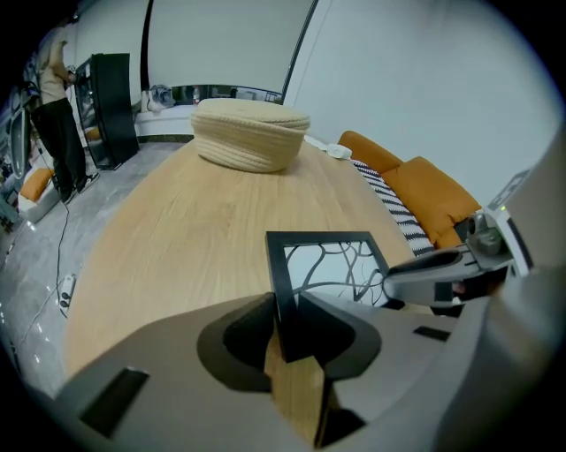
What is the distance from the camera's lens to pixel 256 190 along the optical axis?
0.19 meters

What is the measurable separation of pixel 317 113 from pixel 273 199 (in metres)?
1.34

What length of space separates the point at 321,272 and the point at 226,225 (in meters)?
0.11

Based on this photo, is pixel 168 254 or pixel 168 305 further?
pixel 168 254

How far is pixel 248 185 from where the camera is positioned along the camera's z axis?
19.1cm

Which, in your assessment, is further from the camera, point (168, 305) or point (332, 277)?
point (332, 277)

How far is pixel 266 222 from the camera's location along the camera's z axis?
0.16m

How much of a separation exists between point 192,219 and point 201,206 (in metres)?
0.02

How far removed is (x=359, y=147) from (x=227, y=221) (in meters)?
0.81

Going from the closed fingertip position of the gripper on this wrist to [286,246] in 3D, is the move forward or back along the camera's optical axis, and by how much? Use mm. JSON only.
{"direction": "forward", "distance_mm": 19}

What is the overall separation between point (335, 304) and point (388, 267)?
0.435 feet

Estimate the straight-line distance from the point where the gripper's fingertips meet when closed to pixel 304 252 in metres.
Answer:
0.04

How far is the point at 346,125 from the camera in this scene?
3.413 feet

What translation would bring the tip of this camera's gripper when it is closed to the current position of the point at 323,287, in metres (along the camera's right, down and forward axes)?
(0.030, 0.005, 0.008)

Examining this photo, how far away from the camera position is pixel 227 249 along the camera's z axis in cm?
12.2

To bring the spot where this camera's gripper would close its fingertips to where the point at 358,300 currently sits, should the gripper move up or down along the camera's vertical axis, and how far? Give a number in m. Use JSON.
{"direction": "down", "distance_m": 0.024}

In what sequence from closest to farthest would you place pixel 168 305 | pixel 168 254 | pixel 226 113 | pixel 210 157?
pixel 168 305 → pixel 168 254 → pixel 226 113 → pixel 210 157

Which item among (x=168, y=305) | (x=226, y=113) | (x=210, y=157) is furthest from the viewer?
(x=210, y=157)

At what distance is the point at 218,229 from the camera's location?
0.435 ft

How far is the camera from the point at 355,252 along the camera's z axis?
150mm

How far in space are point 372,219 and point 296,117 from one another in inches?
8.70

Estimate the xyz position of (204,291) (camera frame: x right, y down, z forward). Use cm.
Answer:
(-6.4, 5.3, 9.3)

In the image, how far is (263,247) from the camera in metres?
0.13

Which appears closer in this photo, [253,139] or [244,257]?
[244,257]

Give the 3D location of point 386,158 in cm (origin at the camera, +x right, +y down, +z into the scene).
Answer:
(63.1, -41.6, 64.0)

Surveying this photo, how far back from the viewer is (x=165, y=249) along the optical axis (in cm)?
10.3

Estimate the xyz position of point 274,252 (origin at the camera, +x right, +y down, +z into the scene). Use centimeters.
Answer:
(-0.8, 2.4, 12.4)
